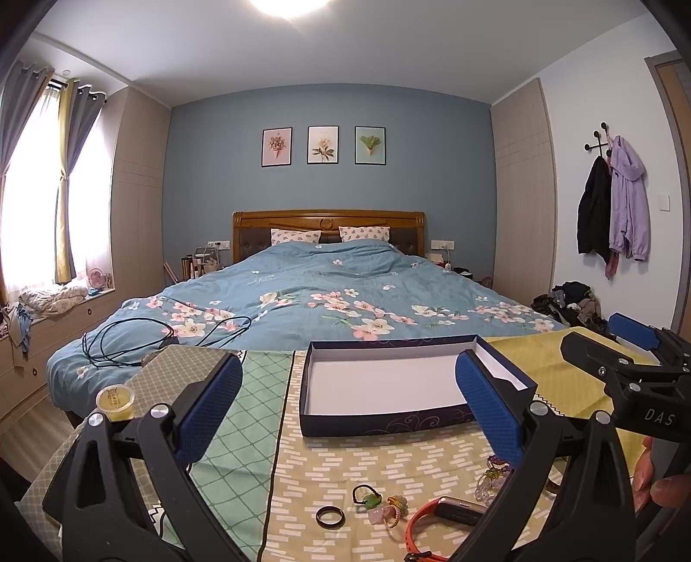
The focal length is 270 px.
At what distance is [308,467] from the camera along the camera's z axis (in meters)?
0.20

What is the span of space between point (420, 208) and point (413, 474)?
2506mm

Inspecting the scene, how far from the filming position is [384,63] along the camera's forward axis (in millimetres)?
1789

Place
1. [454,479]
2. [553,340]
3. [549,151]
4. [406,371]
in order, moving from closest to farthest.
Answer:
1. [454,479]
2. [406,371]
3. [553,340]
4. [549,151]

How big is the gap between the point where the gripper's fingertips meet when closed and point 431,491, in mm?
173

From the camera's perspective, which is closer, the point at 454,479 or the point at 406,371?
the point at 454,479

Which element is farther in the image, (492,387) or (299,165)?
(299,165)

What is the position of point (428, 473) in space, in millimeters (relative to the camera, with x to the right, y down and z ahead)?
(75, 182, 191)

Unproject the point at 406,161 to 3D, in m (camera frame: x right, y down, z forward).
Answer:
(0.566, -1.131, 2.368)

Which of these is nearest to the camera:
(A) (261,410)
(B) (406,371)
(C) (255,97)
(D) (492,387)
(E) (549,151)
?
(D) (492,387)

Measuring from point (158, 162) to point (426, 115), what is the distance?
2879 mm

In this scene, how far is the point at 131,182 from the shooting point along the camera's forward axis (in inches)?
69.31

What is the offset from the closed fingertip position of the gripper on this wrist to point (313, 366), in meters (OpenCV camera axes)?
(-0.054, 0.103, 0.267)

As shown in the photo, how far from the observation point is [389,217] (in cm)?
238.8

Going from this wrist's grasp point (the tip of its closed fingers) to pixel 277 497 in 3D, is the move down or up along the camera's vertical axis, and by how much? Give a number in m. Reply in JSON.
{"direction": "down", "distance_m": 0.150}

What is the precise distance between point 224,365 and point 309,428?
19.5 cm

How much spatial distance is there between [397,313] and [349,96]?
92.24 inches

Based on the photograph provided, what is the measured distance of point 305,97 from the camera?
2.21 metres

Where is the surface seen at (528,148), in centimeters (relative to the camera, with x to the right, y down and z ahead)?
(163.6, -118.5, 178.9)

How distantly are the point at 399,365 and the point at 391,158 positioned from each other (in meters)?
2.37

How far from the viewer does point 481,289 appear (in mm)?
1254

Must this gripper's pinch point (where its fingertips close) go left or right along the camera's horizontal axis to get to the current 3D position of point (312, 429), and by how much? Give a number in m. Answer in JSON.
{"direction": "left", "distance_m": 0.037}

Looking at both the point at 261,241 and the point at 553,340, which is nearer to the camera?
the point at 553,340

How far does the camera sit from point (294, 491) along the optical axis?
0.560 feet

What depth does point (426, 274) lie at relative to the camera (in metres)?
1.60

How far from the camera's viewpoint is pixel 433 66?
1730 mm

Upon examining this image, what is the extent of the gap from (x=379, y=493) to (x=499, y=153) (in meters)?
3.02
